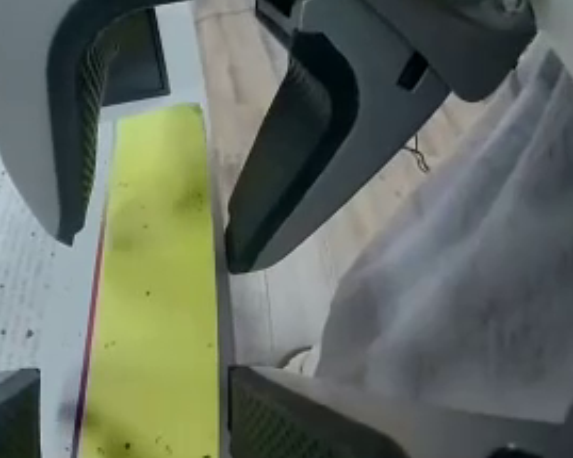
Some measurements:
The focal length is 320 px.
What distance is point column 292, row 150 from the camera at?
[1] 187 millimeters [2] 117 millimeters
2
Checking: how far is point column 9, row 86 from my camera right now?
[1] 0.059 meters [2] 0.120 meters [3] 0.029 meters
1
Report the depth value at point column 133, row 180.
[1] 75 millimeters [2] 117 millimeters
2
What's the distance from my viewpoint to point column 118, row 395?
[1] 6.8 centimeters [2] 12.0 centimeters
1
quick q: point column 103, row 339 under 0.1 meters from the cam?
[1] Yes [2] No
1
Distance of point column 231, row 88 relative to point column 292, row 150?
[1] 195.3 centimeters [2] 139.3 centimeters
2
